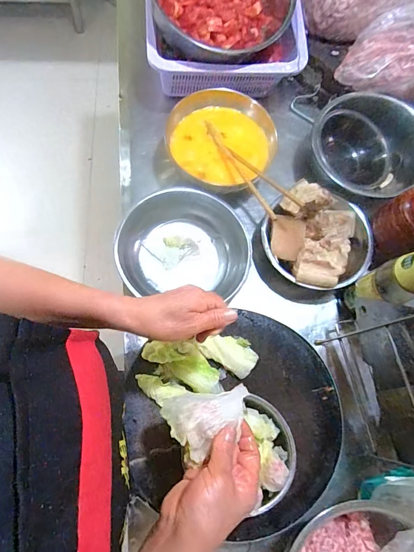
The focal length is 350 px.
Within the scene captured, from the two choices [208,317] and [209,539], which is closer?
[209,539]

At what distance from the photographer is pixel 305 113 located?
0.755 meters

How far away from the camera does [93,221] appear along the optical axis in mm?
1533

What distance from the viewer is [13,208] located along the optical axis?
161.6 cm

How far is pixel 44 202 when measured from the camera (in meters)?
1.590

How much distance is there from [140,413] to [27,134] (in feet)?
5.172

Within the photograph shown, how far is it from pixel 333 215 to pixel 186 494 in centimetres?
47.9

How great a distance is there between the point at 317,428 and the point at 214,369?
174 millimetres

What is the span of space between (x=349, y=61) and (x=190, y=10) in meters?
0.293

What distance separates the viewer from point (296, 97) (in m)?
0.760

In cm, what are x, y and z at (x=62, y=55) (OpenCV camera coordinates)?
(-74.2, -110.5, 172.9)

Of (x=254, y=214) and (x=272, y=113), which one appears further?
(x=272, y=113)

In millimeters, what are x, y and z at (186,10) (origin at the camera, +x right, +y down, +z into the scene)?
(-44, -459, 636)

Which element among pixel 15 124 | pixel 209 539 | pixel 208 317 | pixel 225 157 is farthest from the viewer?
pixel 15 124

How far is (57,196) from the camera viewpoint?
1.581 m

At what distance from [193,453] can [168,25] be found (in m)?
0.687

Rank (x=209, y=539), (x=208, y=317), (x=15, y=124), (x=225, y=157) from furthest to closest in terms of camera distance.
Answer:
1. (x=15, y=124)
2. (x=225, y=157)
3. (x=208, y=317)
4. (x=209, y=539)

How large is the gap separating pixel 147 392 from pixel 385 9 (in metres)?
0.761

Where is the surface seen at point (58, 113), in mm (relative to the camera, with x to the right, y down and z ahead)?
(-706, -755, 1585)

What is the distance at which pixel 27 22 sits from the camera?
1.652 metres

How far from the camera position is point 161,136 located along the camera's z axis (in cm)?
68.9

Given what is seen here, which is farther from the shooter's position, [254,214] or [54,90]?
[54,90]

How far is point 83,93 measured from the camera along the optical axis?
1580mm
